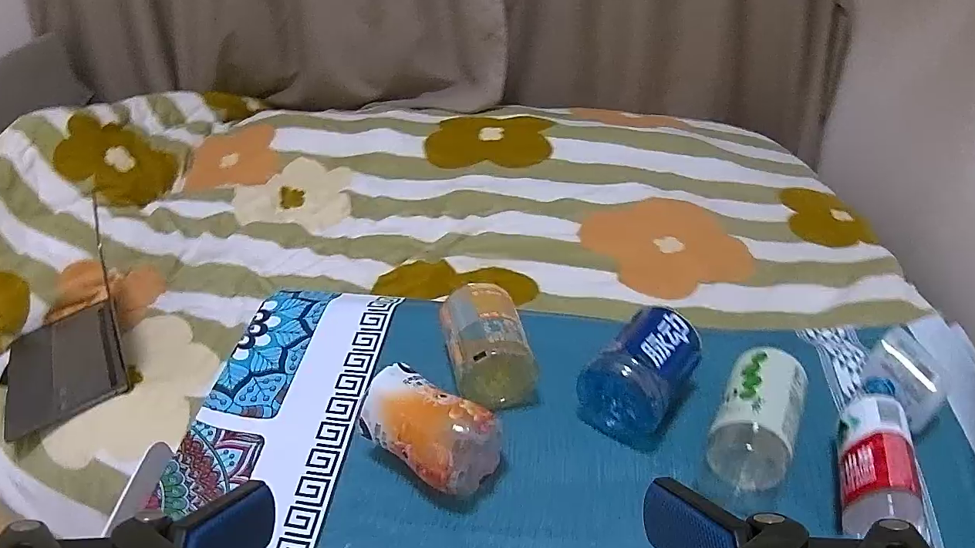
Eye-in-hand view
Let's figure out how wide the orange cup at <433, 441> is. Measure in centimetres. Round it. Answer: My estimate is 5 cm.
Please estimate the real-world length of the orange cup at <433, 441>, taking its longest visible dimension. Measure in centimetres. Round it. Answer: Approximately 10 cm.
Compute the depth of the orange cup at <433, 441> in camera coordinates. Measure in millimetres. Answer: Its depth is about 344 mm.
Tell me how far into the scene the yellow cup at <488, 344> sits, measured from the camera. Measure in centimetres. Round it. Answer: 39 cm or so.
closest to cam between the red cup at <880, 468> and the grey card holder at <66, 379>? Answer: The red cup is closer to the camera.
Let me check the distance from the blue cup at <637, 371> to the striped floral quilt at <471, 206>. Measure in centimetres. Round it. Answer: I'd say 68 cm.
